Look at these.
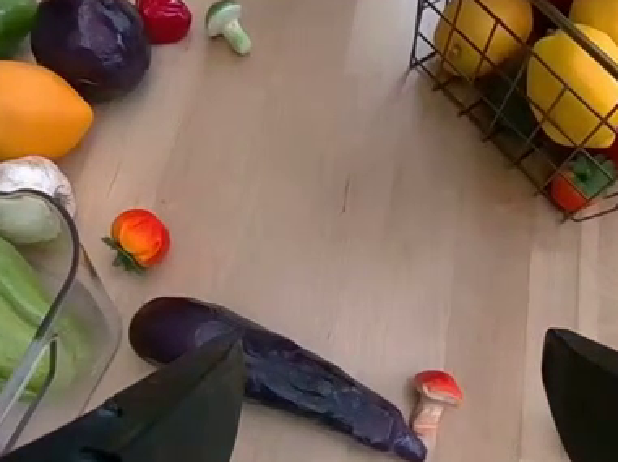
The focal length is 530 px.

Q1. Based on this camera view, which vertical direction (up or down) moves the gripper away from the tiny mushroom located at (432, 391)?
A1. up

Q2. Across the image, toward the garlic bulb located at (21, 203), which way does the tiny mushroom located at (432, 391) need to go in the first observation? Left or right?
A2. left

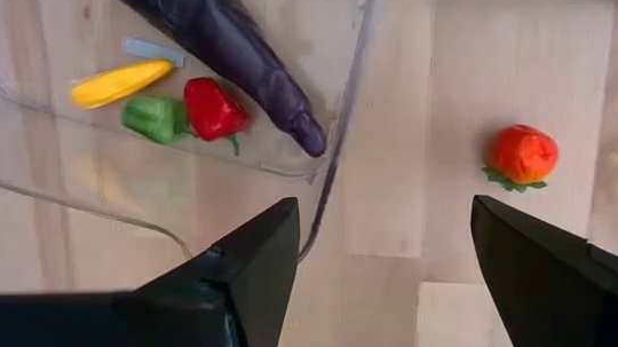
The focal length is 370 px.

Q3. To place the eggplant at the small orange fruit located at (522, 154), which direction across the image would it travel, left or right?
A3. right

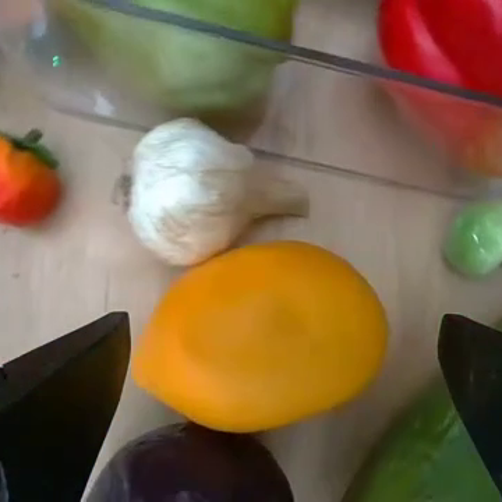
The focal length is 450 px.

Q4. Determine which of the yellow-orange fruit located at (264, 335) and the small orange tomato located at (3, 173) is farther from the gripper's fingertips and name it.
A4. small orange tomato

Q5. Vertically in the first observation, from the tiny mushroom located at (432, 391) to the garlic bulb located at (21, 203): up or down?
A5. up

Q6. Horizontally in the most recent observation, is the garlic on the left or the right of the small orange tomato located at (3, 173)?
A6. right

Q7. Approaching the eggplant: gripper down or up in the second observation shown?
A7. up

